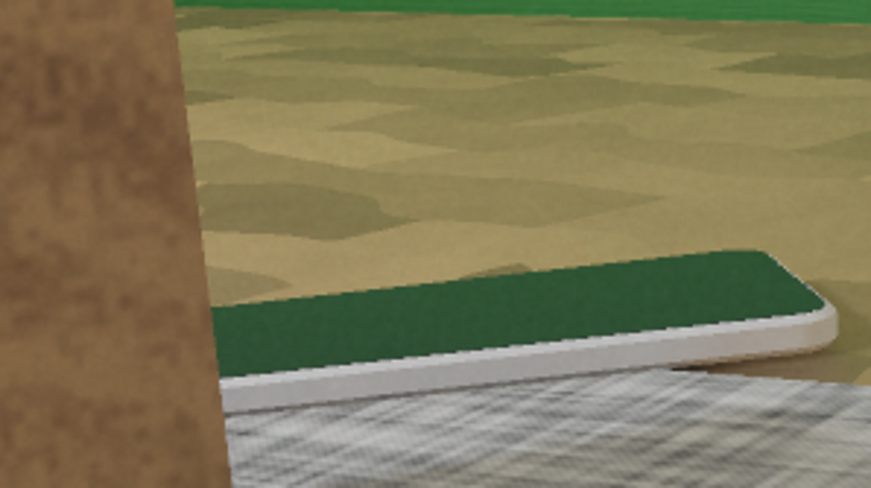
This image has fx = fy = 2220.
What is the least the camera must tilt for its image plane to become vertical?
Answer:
11 degrees
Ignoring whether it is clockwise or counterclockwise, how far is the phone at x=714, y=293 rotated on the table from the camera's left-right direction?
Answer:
4 degrees
